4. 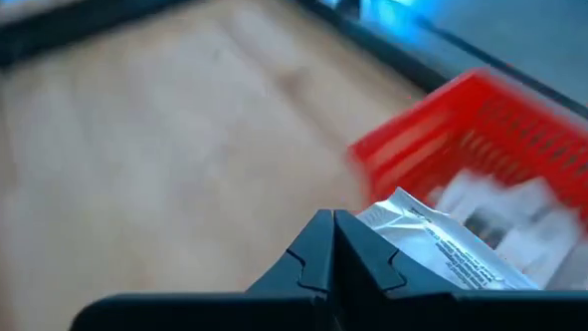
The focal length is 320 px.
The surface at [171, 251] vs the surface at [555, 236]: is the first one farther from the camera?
Yes.

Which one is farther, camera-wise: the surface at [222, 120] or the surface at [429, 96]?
The surface at [222, 120].

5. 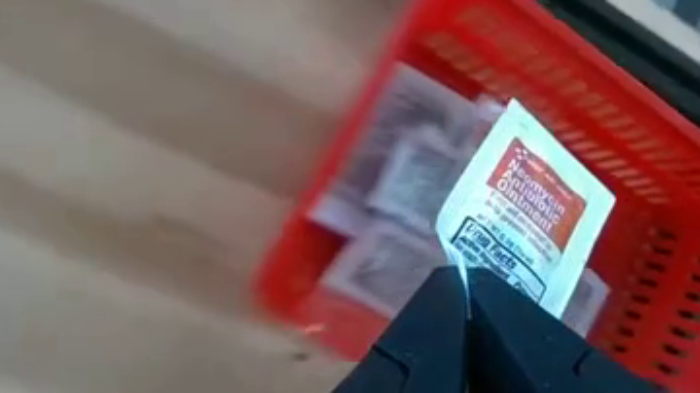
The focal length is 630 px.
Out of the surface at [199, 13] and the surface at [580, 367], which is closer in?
The surface at [580, 367].

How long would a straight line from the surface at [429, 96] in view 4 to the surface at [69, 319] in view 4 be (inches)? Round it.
9 inches.

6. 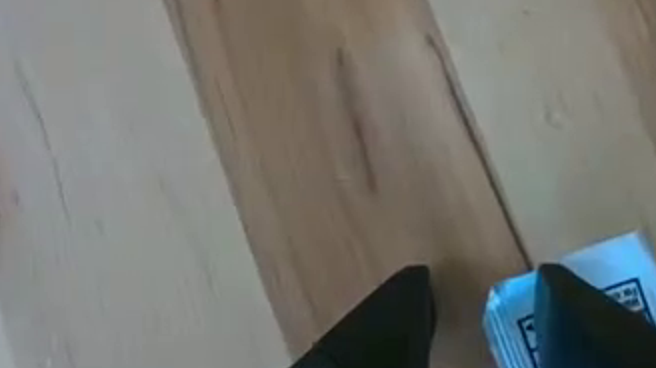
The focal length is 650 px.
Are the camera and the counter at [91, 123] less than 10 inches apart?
Yes.

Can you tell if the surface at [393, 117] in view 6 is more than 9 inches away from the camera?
No.

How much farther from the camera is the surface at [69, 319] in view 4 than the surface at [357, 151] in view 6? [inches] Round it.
3 inches.

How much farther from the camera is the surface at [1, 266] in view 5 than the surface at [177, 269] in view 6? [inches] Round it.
4 inches.

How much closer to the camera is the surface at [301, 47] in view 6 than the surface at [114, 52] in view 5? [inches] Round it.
4 inches.

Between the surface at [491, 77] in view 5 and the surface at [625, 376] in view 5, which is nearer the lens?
The surface at [625, 376] in view 5.

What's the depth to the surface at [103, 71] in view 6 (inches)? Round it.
4 inches.

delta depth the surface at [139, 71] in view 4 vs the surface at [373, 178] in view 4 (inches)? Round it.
5 inches.

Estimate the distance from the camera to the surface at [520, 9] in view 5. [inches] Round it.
7 inches.

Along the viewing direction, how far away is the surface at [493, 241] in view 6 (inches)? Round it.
4 inches.

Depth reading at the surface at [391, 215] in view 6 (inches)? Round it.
4 inches.

